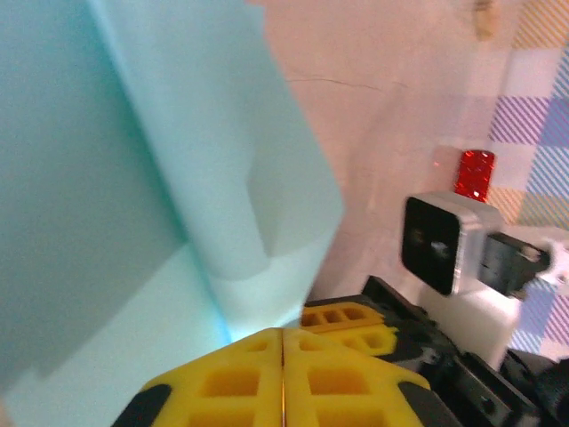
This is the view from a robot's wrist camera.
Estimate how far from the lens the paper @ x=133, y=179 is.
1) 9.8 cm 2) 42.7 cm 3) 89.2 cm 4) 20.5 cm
1
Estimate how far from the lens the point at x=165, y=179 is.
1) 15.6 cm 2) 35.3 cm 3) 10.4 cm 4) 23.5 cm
3
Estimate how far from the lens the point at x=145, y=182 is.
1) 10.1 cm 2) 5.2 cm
1
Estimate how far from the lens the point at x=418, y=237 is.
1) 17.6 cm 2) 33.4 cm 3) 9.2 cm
1
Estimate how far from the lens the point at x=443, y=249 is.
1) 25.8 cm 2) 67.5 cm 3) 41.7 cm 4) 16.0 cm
4
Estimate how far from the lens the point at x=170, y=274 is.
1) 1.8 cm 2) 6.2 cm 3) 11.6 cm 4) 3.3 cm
3
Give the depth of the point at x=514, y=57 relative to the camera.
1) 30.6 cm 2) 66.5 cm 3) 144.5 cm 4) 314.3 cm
2
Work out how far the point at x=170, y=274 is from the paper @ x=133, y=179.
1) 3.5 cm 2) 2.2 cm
1
